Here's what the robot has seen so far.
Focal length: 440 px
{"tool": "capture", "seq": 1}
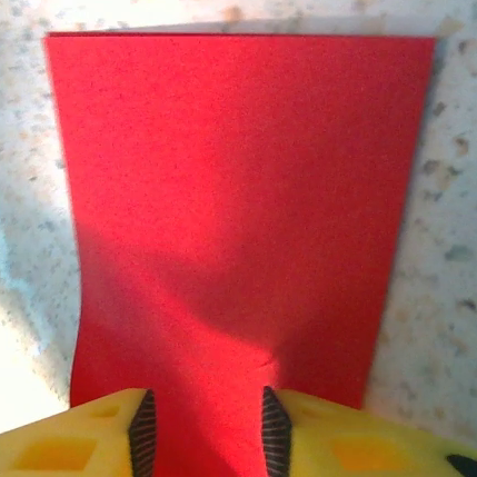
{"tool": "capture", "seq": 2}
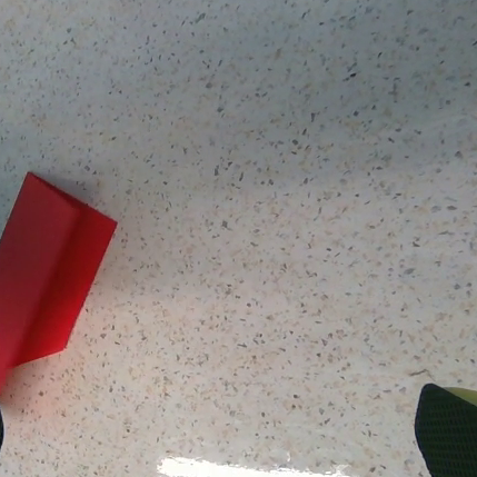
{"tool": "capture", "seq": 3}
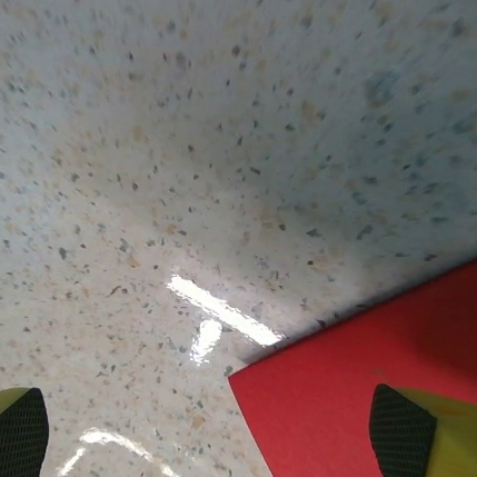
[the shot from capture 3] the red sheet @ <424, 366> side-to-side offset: 0.056 m right
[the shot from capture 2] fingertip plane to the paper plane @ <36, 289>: 0.163 m
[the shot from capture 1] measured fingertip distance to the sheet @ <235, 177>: 0.049 m
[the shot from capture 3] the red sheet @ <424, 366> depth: 0.113 m
